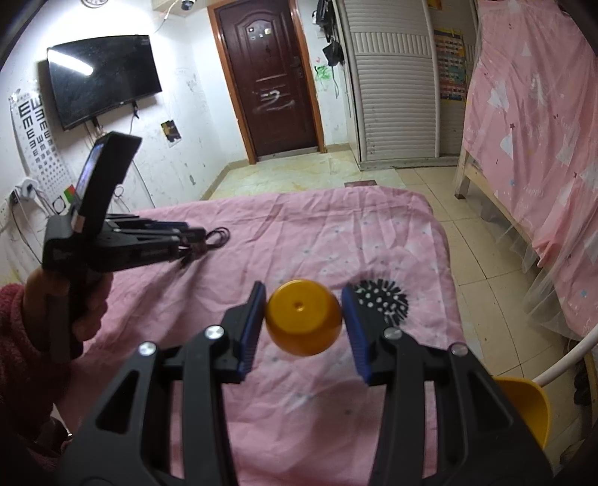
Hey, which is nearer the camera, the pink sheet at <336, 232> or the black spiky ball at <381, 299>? The black spiky ball is nearer.
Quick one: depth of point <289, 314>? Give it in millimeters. It's about 105 millimeters away.
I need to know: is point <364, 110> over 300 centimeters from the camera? No.
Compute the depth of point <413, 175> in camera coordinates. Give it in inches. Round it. 70 inches or so.
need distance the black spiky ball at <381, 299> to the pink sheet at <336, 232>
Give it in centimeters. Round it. Straight line: 9 centimeters.
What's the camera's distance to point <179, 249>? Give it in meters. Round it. That's 0.23 meters.
